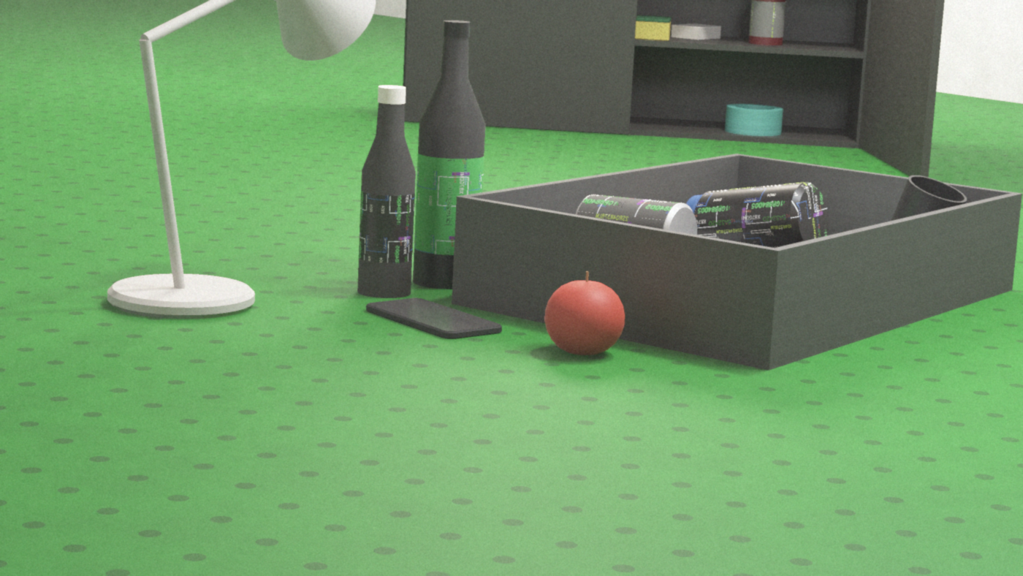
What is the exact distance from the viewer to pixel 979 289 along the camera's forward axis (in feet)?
7.74

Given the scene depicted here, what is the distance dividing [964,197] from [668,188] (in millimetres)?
364

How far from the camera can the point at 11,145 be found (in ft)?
10.61

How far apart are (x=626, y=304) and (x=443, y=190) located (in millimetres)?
303

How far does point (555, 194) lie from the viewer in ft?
7.58

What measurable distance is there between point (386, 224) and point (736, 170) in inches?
24.59

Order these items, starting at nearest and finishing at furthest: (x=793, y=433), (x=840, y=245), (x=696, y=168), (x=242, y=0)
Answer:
(x=793, y=433) < (x=840, y=245) < (x=696, y=168) < (x=242, y=0)

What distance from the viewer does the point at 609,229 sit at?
6.759ft

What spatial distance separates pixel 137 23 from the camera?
19.063ft

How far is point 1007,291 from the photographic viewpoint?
2.43 meters

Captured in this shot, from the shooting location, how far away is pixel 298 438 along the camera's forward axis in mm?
1649

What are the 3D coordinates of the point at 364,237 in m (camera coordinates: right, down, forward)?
(-0.163, -0.055, 2.208)

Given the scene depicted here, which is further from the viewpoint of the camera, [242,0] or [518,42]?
[242,0]

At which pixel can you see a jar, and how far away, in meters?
[762,214], 2.144 meters

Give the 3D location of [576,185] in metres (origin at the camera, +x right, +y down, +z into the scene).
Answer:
(0.077, -0.120, 2.341)

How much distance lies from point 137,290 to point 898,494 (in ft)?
2.91

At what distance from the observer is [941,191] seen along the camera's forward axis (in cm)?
242.6

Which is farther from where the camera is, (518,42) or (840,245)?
(518,42)
